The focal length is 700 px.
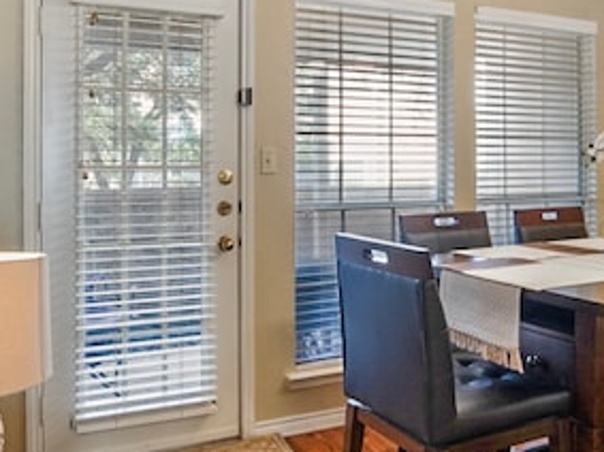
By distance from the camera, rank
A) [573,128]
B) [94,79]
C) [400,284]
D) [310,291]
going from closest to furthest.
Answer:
[400,284] < [94,79] < [310,291] < [573,128]

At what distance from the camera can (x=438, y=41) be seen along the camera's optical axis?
138 inches

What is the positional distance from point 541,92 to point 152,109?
7.21 feet

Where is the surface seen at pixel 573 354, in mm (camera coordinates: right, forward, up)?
(759, 1913, -358)

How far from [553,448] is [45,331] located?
54.3 inches

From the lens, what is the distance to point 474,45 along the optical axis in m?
3.57

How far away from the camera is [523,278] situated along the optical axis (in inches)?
80.9

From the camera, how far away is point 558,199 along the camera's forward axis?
3.94 m

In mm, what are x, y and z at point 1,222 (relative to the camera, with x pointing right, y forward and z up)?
(-1122, 2717, 18)

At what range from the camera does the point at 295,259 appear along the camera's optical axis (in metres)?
3.22

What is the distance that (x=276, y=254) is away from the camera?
316cm

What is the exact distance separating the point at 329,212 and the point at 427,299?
163 cm

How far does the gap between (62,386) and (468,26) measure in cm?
255

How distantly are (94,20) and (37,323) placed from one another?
5.81 ft

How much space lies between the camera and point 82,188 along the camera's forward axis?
2805mm

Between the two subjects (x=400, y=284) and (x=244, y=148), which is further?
(x=244, y=148)

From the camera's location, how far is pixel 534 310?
2095mm

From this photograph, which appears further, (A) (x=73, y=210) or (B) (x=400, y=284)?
(A) (x=73, y=210)

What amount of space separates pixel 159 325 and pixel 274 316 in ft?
1.69

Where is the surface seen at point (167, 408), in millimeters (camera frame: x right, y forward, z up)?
(-546, 2977, -748)

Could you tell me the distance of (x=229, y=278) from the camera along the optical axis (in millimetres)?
3061

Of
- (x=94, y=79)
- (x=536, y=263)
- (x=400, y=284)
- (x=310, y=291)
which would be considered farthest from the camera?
(x=310, y=291)

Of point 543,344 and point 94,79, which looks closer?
point 543,344
